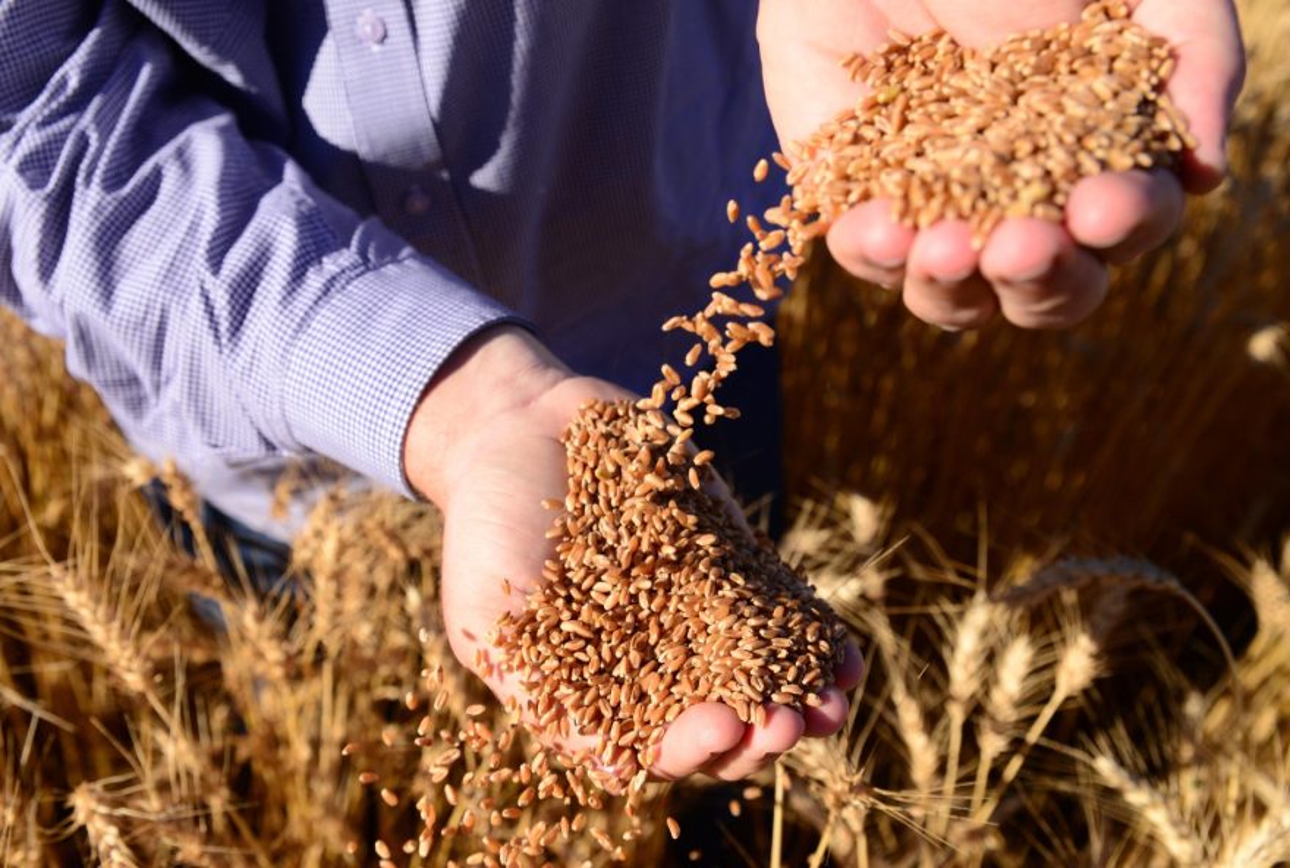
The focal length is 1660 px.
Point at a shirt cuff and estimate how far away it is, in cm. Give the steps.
Position in the image: (380, 361)
Edges: (312, 449), (444, 273)
Span in the image = √((444 - 312)² + (449 - 273)²) = 220 px
Physical span ≈ 8.5 cm
Distance from the camera = focal length × physical span / span in the image = 1660 × 8.5 / 220 = 64.1 cm
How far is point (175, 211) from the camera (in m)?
0.663
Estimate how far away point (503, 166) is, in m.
0.725
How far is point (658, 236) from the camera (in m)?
0.764
